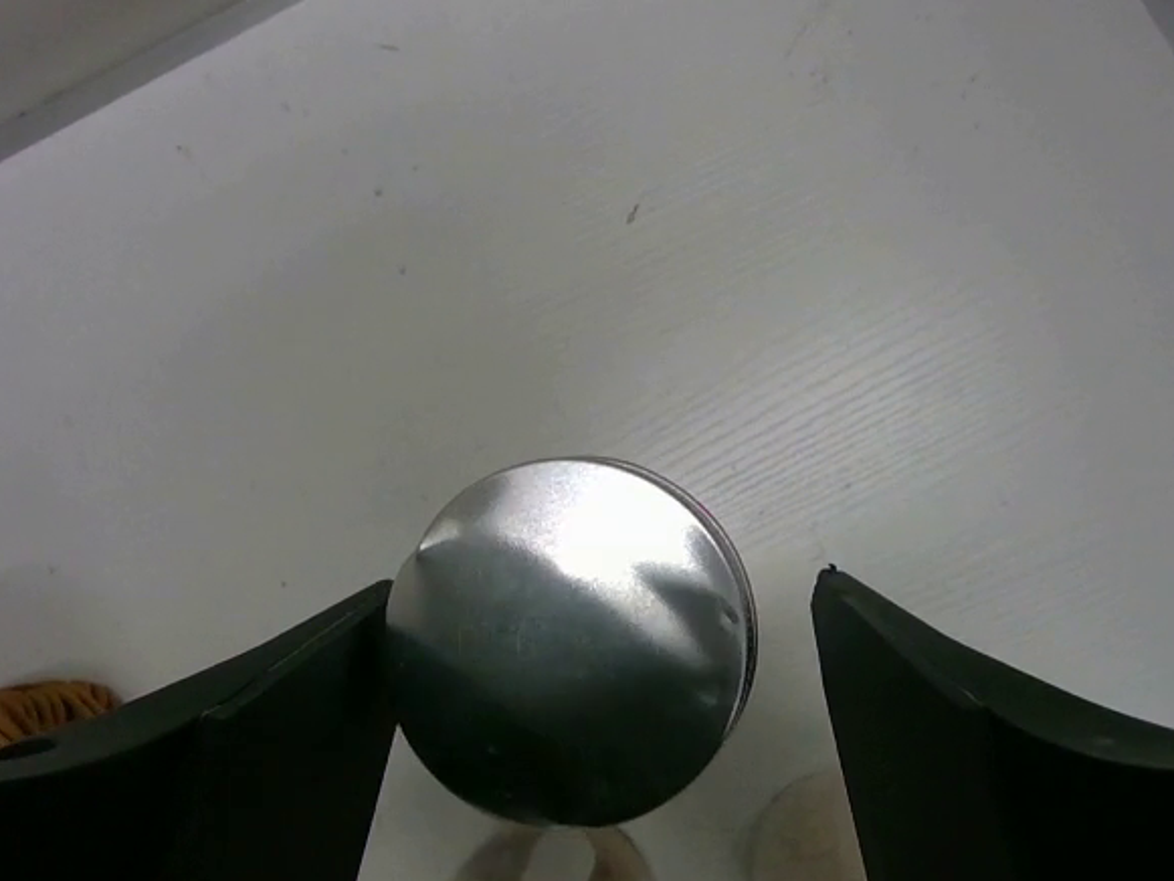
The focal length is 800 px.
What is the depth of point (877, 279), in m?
0.272
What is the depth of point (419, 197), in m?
0.294
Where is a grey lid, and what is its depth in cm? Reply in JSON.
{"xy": [574, 615], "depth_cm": 12.1}
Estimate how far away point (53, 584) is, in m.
0.295
